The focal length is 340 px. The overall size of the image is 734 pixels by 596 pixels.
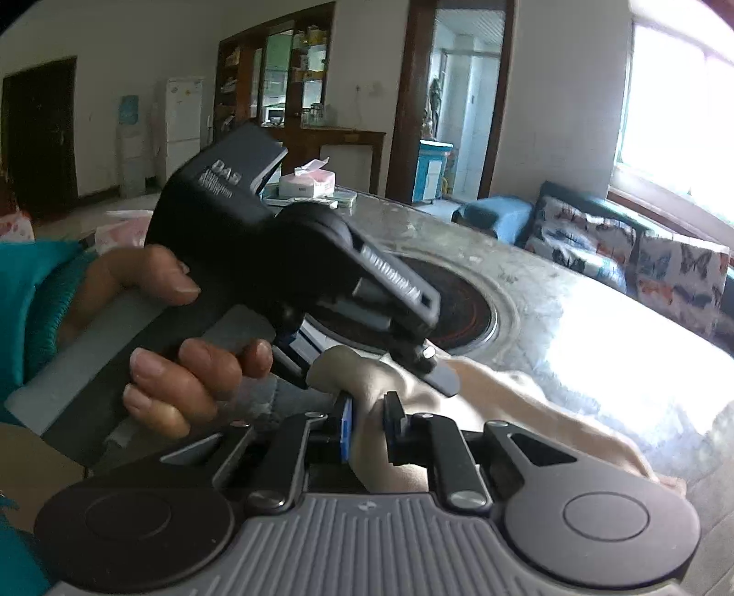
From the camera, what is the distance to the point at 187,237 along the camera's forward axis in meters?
0.129

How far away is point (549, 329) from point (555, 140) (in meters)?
1.873

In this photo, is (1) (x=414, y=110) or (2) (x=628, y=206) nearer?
(2) (x=628, y=206)

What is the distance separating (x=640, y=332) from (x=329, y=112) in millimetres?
2863

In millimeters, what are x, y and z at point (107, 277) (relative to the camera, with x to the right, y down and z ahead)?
(-114, -17, 115)

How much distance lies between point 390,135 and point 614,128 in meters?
1.603

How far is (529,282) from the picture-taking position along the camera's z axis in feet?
1.568

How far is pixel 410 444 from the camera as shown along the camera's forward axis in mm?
93

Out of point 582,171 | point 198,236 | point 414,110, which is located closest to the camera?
point 198,236

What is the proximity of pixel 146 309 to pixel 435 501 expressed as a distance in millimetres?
130

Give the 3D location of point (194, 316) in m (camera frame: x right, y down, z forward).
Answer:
(-0.076, 0.000, 0.134)

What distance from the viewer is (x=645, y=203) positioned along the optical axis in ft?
5.625

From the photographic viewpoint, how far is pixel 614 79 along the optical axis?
1.185 metres

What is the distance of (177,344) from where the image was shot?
128mm

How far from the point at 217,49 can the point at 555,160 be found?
416.8cm

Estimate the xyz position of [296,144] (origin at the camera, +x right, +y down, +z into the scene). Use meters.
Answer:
(-0.578, -1.359, 2.392)

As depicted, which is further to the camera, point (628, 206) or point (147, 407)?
point (628, 206)

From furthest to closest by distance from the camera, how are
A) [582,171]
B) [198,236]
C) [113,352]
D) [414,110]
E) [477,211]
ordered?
[414,110], [582,171], [477,211], [198,236], [113,352]

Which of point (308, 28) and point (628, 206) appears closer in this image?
point (628, 206)

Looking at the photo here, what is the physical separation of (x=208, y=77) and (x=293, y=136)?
7.525 ft

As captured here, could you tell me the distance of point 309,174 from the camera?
26.43 inches

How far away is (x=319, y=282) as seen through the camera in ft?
0.460

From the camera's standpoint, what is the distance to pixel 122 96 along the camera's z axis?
247.0cm
